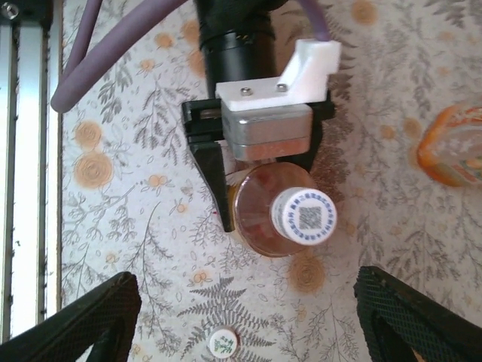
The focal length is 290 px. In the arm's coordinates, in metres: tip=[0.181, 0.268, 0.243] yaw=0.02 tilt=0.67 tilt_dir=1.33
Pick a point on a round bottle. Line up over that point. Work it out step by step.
Round bottle: pixel (283, 216)
Where the gripper would land: (204, 249)
Error right in the image ≈ 0.027 m
Error up in the image ≈ 0.024 m
Image right, in the arm's axes = (cos(yaw), sin(yaw)) = (cos(0.02), sin(0.02)) = (1.000, 0.020)
Image up, in the arm's axes = (-sin(yaw), cos(yaw)) = (-0.020, 1.000)
Move = error right × image right + error up × image up = 0.027 × (1.000, 0.020) + 0.024 × (-0.020, 1.000) = (0.027, 0.025) m
Goal = tip + move = (0.181, 0.268) + (0.027, 0.025) = (0.208, 0.293) m
Distance to move = √(0.027² + 0.025²) = 0.037 m
Already lined up (within 0.02 m)? 0.037 ≥ 0.02, so no
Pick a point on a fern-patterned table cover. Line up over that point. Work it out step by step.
Fern-patterned table cover: pixel (139, 215)
Where the gripper would land: (204, 249)
Error right in the image ≈ -0.070 m
Error up in the image ≈ 0.038 m
Image right, in the arm's axes = (cos(yaw), sin(yaw)) = (cos(0.02), sin(0.02)) = (1.000, 0.020)
Image up, in the arm's axes = (-sin(yaw), cos(yaw)) = (-0.020, 1.000)
Move = error right × image right + error up × image up = -0.070 × (1.000, 0.020) + 0.038 × (-0.020, 1.000) = (-0.071, 0.037) m
Goal = tip + move = (0.181, 0.268) + (-0.071, 0.037) = (0.110, 0.305) m
Distance to move = √((-0.071)² + 0.037²) = 0.080 m
Already lined up (within 0.02 m)? 0.080 ≥ 0.02, so no
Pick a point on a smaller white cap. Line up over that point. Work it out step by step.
Smaller white cap: pixel (223, 338)
Where the gripper would land: (204, 249)
Error right in the image ≈ 0.019 m
Error up in the image ≈ -0.091 m
Image right, in the arm's axes = (cos(yaw), sin(yaw)) = (cos(0.02), sin(0.02)) = (1.000, 0.020)
Image up, in the arm's axes = (-sin(yaw), cos(yaw)) = (-0.020, 1.000)
Move = error right × image right + error up × image up = 0.019 × (1.000, 0.020) + (-0.091) × (-0.020, 1.000) = (0.021, -0.091) m
Goal = tip + move = (0.181, 0.268) + (0.021, -0.091) = (0.202, 0.177) m
Distance to move = √(0.021² + (-0.091)²) = 0.093 m
Already lined up (within 0.02 m)? 0.093 ≥ 0.02, so no
